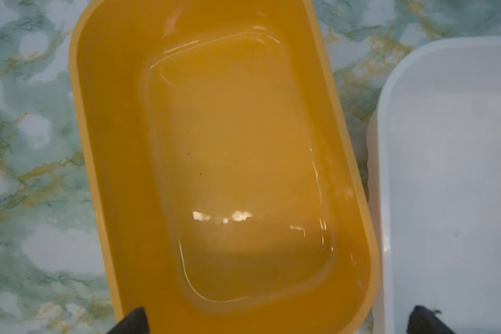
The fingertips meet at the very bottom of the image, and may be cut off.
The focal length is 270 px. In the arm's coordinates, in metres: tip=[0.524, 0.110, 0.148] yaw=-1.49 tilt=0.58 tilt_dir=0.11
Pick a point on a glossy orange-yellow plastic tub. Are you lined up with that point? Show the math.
Glossy orange-yellow plastic tub: at (238, 237)
Going straight down, the gripper lands at: (275, 254)
Error right in the image: about -0.030 m
Error up in the image: about 0.013 m
Image right, in the arm's axes = (cos(yaw), sin(yaw)) = (cos(-1.49), sin(-1.49)) = (0.081, -0.997)
Image up, in the arm's axes = (-sin(yaw), cos(yaw)) = (0.997, 0.081)
Move = error right * image right + error up * image up = -0.030 * (0.081, -0.997) + 0.013 * (0.997, 0.081) = (0.011, 0.031) m
New position = tip + move = (0.524, 0.110) + (0.011, 0.031) = (0.535, 0.141) m
Length of the move = sqrt(0.011^2 + 0.031^2) = 0.033 m
Lined up (within 0.02 m)? 0.033 >= 0.02, so no
